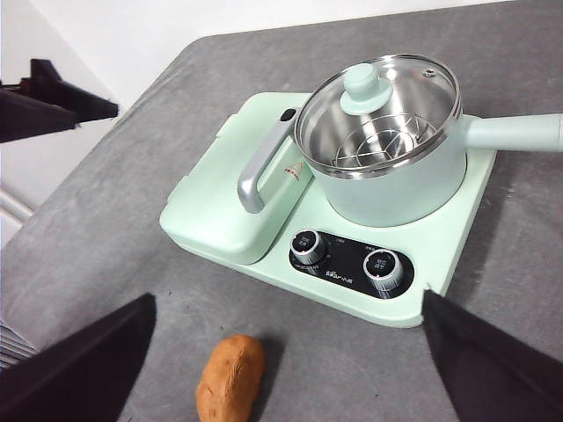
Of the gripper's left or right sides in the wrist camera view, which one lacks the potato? right
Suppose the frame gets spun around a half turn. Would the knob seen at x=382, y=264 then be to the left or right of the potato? left
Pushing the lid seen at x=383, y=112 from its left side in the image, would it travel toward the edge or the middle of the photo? the edge
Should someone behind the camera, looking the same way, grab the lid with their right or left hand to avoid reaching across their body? right
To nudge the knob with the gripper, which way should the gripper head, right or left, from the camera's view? right
